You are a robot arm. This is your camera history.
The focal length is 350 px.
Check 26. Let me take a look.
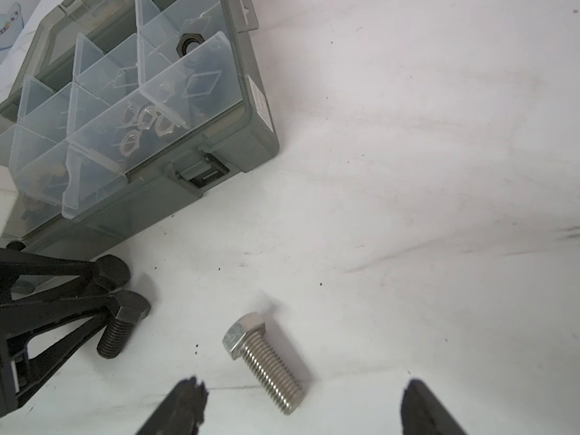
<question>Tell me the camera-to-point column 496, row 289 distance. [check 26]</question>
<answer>0.167 m</answer>
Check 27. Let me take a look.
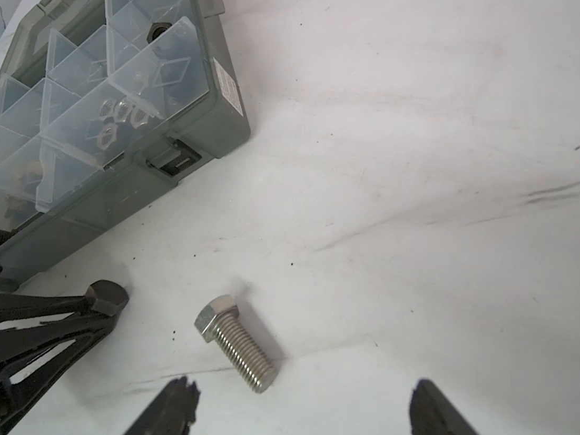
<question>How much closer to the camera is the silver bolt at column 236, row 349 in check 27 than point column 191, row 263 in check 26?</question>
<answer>0.065 m</answer>
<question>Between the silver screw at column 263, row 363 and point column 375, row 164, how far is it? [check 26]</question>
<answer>0.124 m</answer>
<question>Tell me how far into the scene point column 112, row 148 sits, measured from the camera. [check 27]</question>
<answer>0.299 m</answer>
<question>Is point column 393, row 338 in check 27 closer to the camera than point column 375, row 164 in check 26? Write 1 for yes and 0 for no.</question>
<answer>1</answer>
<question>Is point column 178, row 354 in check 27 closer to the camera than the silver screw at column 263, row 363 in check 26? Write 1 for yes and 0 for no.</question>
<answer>0</answer>
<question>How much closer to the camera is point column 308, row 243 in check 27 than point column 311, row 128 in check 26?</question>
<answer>0.038 m</answer>
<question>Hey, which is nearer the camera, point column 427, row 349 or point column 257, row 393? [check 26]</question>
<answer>point column 427, row 349</answer>
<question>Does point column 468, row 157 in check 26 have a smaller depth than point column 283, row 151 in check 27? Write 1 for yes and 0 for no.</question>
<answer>1</answer>
